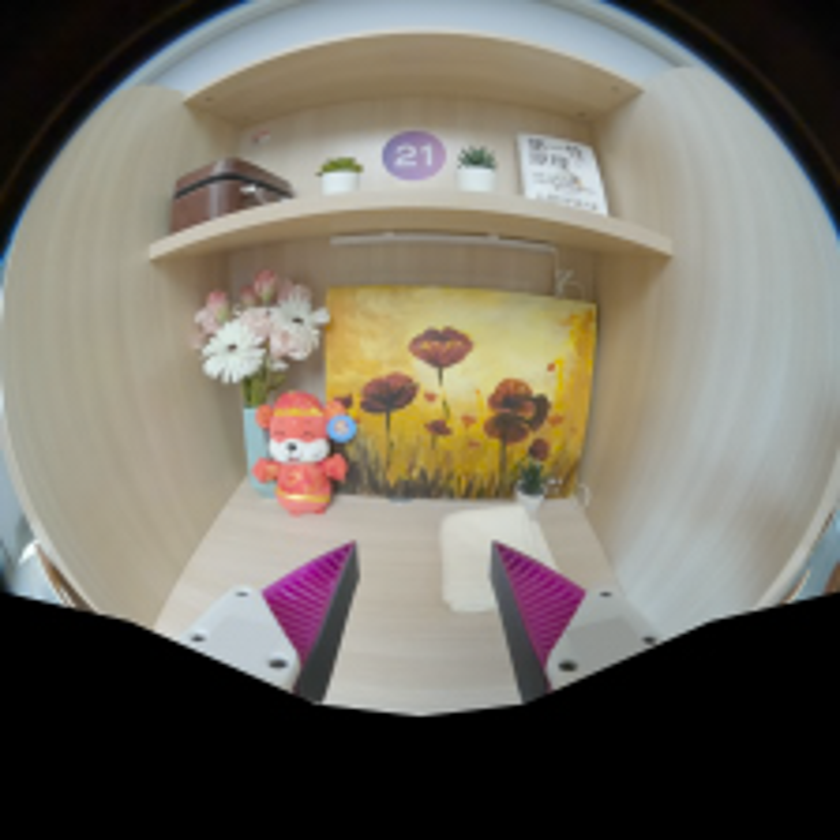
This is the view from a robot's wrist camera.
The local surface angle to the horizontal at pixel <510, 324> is 80 degrees.
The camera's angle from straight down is 63 degrees.
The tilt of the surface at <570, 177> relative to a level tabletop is 82 degrees.
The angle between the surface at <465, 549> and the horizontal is 12 degrees.
